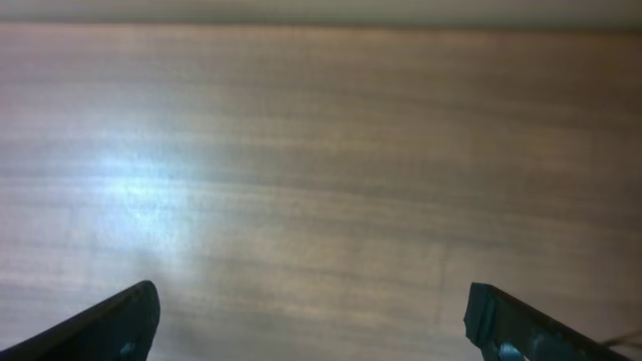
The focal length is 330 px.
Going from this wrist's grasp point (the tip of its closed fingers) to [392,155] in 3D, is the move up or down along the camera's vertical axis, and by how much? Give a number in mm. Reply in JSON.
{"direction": "up", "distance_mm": 65}

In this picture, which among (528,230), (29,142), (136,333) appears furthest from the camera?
(29,142)

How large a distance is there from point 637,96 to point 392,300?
1.318 ft

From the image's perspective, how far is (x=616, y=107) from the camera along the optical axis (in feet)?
1.336

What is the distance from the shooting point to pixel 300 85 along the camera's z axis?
446 mm

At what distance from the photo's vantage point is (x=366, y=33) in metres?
0.455

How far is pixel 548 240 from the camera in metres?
0.381

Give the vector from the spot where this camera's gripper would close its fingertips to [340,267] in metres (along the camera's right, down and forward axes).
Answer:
(0.028, 0.071, 0.298)

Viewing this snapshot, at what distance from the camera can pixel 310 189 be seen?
415 mm

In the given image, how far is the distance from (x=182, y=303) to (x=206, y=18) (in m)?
0.397

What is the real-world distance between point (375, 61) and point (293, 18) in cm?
13.4

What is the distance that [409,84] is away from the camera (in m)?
0.434

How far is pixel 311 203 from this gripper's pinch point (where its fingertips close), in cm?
31.7

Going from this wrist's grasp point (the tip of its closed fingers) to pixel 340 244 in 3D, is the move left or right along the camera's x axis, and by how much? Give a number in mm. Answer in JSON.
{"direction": "right", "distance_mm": 28}

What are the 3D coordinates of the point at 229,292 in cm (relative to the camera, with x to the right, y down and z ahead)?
(-10.8, 13.8, 39.6)

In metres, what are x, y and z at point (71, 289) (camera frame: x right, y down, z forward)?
(-0.314, 0.140, 0.412)

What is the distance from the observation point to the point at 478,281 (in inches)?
14.88

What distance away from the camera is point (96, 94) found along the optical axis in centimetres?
46.7

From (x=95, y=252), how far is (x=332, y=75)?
0.390 meters

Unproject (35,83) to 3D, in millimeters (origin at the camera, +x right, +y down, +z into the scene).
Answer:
(-420, -143, 479)

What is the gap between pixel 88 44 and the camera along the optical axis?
48.6cm

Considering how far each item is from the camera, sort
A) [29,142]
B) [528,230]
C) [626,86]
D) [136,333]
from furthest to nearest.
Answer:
[29,142] > [626,86] > [528,230] > [136,333]

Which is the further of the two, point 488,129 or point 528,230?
point 488,129

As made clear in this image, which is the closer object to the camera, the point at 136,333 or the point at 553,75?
the point at 136,333

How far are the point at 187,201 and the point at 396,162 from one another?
0.905 ft

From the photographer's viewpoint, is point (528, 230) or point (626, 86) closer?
point (528, 230)

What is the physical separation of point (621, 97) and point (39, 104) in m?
0.796
